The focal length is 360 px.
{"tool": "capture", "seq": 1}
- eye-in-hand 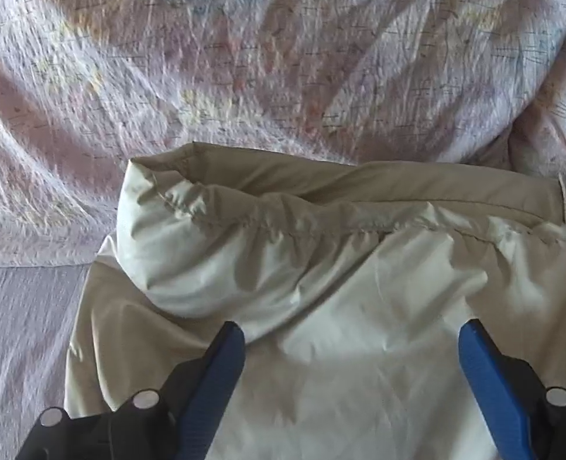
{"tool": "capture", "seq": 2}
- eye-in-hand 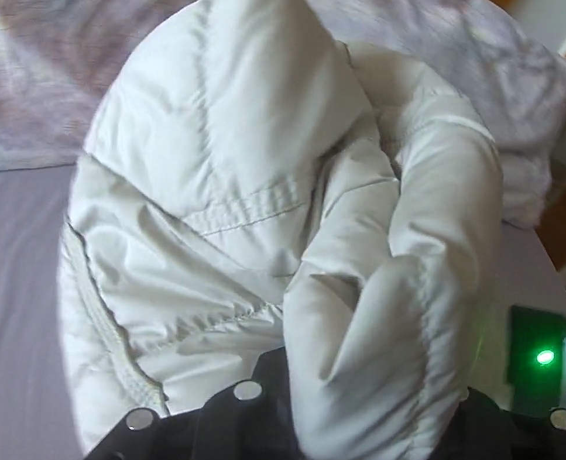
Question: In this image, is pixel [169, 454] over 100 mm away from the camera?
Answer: No.

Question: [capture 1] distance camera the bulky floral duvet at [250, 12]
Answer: 177 mm, roughly.

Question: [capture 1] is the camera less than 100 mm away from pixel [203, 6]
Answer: No.

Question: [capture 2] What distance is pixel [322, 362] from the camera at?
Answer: About 69 mm from the camera.

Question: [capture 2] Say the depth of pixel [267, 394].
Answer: The depth is 77 mm.

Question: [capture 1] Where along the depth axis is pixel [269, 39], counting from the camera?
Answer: It's 186 mm away.

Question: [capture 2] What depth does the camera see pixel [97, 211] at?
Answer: Approximately 180 mm.

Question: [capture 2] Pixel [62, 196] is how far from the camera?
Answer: Depth: 337 mm.

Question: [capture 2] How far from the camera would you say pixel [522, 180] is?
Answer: Close to 515 mm.

